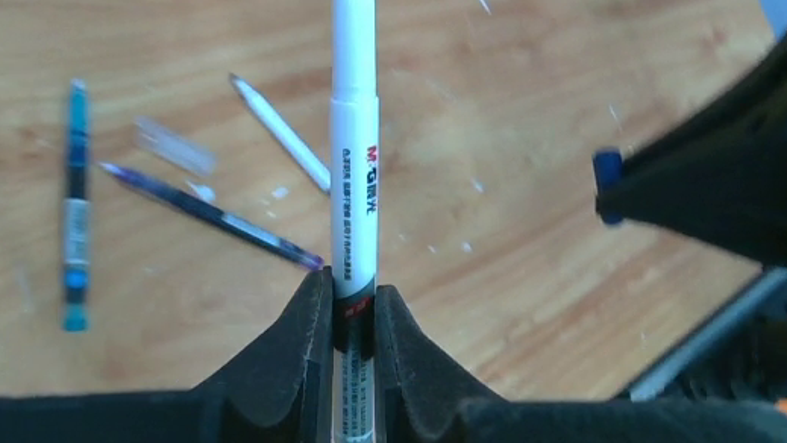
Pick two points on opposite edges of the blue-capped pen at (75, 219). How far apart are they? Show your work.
True span: about 12.1 cm
Endpoints: (75, 79), (75, 331)
Apparent span = 331 - 79 = 252 px
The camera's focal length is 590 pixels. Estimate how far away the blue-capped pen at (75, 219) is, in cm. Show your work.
Depth = focal length * true span / apparent span = 590 * 12.1 / 252 = 28.3 cm
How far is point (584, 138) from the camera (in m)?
0.45
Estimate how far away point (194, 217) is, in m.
0.30
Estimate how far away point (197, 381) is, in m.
0.29
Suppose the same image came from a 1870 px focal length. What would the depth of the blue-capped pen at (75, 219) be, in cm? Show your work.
Depth = focal length * true span / apparent span = 1870 * 12.1 / 252 = 89.8 cm
